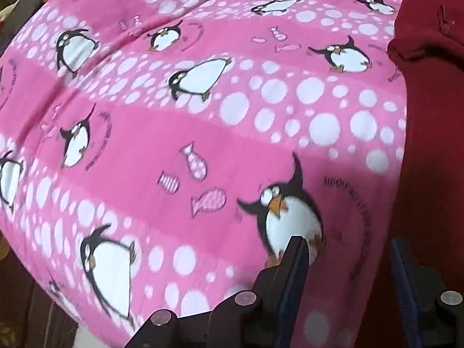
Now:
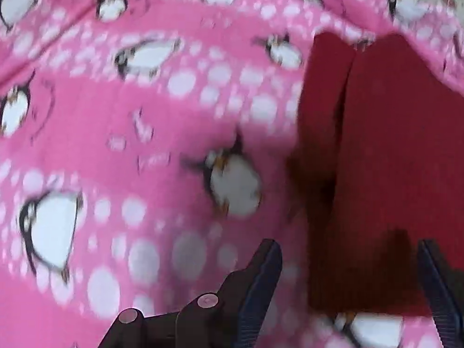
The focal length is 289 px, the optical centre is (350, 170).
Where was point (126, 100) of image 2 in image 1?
[265, 24]
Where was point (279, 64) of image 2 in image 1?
[377, 11]
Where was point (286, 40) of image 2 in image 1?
[380, 1]
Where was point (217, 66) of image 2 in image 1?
[330, 10]
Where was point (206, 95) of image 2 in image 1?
[325, 22]
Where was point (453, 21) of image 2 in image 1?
out of view
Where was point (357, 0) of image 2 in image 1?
out of view
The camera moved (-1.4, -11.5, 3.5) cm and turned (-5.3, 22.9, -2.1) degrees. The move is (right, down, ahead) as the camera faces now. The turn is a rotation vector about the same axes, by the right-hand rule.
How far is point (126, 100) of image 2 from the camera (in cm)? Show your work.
In image 1: (265, 24)
Lens distortion: too large to triangulate
Depth ≈ 13.9 cm
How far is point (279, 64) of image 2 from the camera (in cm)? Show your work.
In image 1: (377, 11)
Lens distortion: too large to triangulate
Depth ≈ 22.7 cm
